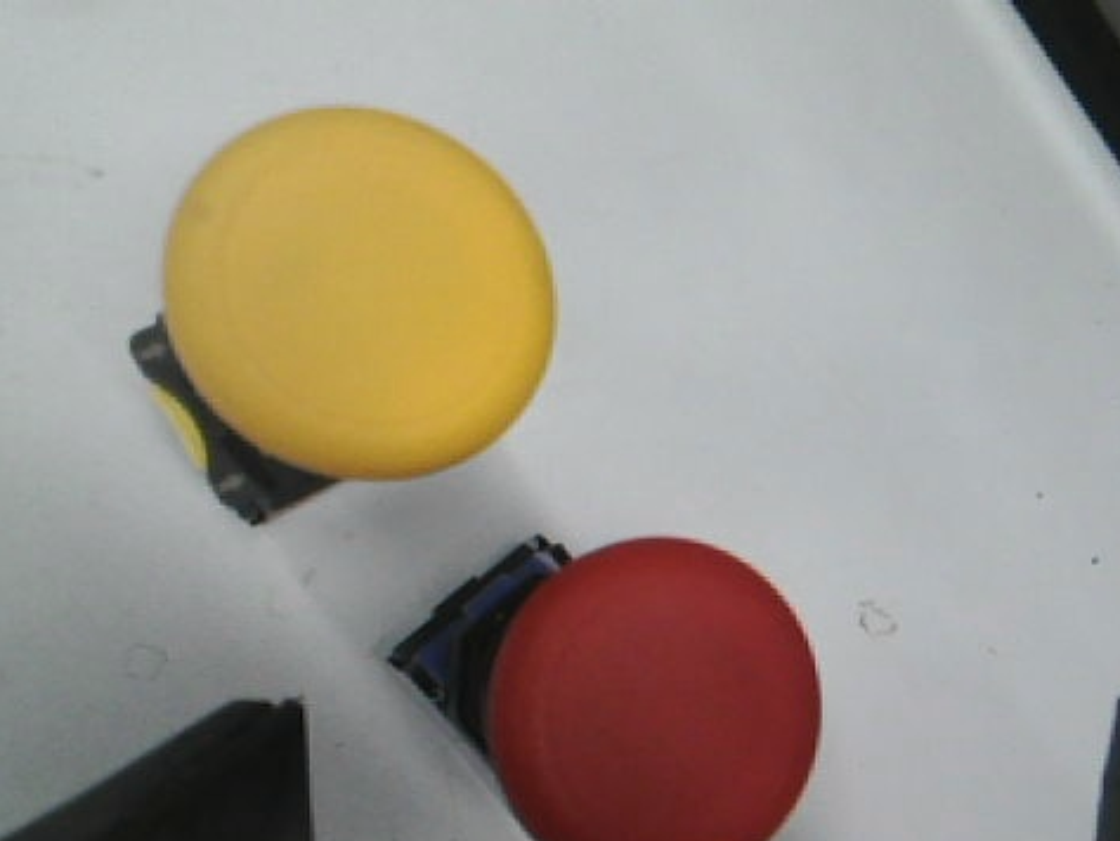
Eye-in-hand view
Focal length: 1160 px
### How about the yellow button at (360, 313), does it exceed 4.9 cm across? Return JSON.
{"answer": false}

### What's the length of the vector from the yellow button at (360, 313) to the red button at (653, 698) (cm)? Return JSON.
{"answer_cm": 5.0}

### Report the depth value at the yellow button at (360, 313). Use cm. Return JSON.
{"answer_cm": 11.6}

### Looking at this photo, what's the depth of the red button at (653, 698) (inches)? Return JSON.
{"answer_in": 5.0}

